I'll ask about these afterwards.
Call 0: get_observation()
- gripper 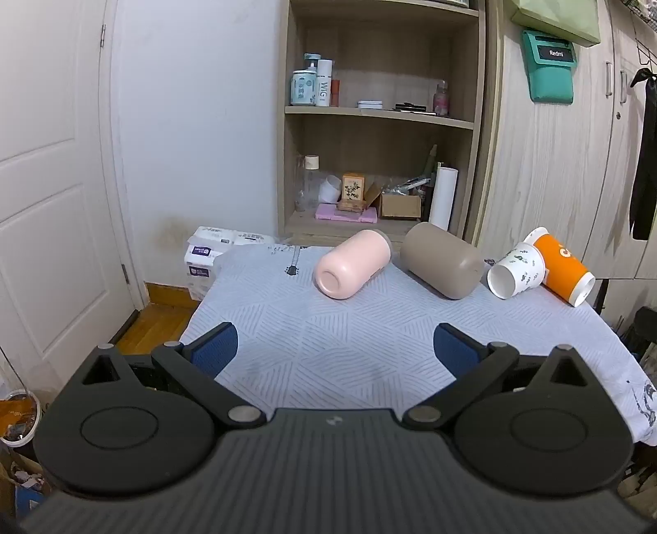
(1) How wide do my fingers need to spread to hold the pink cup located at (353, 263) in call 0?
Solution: about 5.8 centimeters
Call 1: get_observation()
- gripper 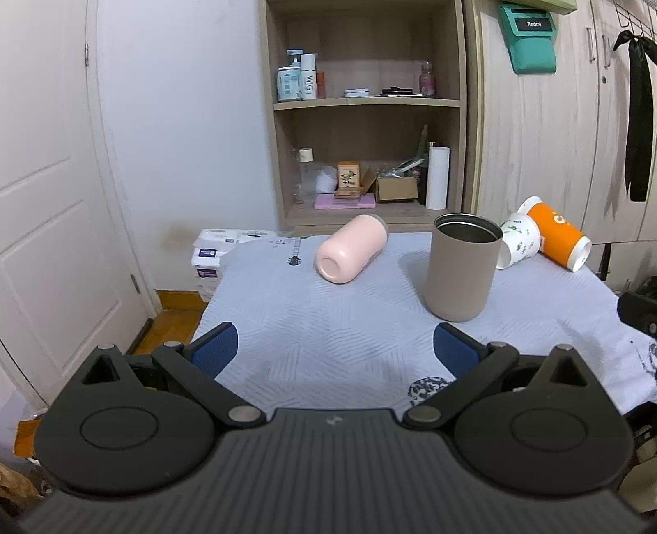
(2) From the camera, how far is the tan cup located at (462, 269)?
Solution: about 28.3 centimeters
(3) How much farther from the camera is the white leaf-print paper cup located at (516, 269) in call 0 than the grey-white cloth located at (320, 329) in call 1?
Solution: 4.9 centimeters
